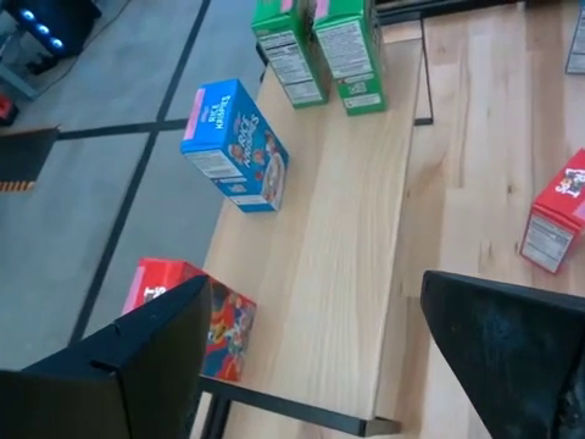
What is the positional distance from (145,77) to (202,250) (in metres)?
1.396

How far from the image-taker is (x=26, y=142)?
8.734 ft

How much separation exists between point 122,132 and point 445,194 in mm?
2220

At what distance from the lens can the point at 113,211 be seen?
2.039 meters

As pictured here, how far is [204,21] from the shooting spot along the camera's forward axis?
8.235ft

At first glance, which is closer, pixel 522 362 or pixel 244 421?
pixel 522 362

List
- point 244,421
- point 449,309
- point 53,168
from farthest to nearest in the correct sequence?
point 53,168 > point 244,421 > point 449,309

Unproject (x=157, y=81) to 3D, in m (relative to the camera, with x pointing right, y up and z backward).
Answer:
(-0.833, 0.853, -2.406)

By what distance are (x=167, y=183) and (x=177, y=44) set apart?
107.5 centimetres

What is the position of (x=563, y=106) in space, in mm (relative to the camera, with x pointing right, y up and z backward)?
(345, 144, -510)

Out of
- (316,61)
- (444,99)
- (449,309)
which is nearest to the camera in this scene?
(449,309)

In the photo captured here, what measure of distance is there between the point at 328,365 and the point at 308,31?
12.57 inches

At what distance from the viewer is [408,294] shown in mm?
478

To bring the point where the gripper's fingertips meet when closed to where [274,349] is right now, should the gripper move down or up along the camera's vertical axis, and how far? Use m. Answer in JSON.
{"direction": "down", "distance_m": 0.096}

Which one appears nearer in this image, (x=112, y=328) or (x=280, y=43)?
(x=112, y=328)

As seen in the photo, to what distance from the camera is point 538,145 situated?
1.641 ft

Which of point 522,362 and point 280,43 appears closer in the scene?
point 522,362

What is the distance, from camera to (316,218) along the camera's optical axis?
15.67 inches

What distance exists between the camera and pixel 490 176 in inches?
19.93

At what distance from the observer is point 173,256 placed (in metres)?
1.762

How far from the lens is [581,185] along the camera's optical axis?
34.5cm

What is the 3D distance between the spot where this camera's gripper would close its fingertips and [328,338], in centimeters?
24.5

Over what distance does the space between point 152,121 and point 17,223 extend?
1030 mm

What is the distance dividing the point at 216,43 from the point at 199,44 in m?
0.132

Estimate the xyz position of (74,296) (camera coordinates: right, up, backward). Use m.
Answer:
(-1.061, -0.377, -1.872)

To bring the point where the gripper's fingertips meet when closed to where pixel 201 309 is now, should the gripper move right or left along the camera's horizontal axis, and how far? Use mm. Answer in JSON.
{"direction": "left", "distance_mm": 29}

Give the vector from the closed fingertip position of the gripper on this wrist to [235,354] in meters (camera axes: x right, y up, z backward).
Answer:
(-0.057, -0.098, -0.234)
